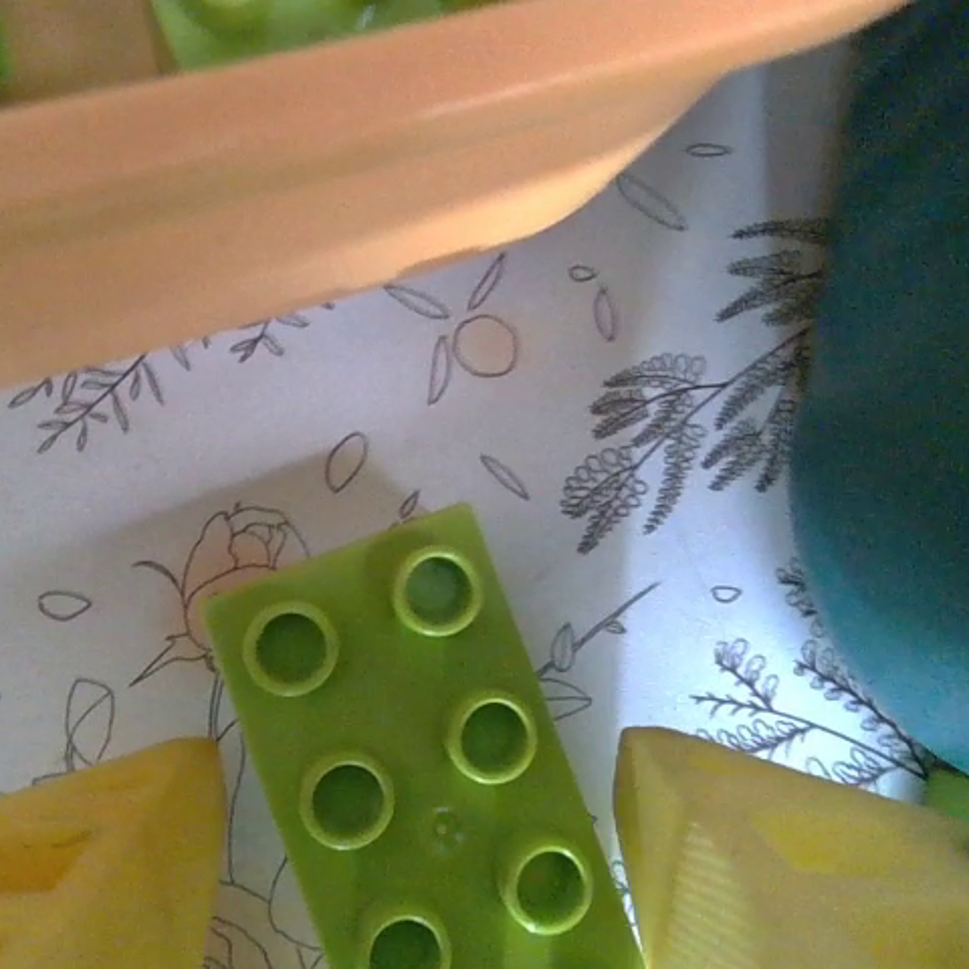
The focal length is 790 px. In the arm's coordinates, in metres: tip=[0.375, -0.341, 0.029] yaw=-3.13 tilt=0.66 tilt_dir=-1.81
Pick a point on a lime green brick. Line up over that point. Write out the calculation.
Lime green brick: at (428, 768)
Going straight down, the gripper lands at: (419, 773)
Error right in the picture ≈ -0.002 m
Error up in the picture ≈ 0.003 m
Picture right, in the arm's axes = (cos(yaw), sin(yaw)) = (cos(-3.13), sin(-3.13)) = (-1.000, -0.012)
Picture up, in the arm's axes = (-sin(yaw), cos(yaw)) = (0.012, -1.000)
Move = error right * picture right + error up * picture up = -0.002 * (-1.000, -0.012) + 0.003 * (0.012, -1.000) = (0.002, -0.003) m
Target = tip + move = (0.375, -0.341) + (0.002, -0.003) = (0.377, -0.344) m
Length of the move = sqrt(0.002^2 + (-0.003)^2) = 0.004 m
Lined up before moving (within 0.02 m)? 0.004 < 0.02, so yes
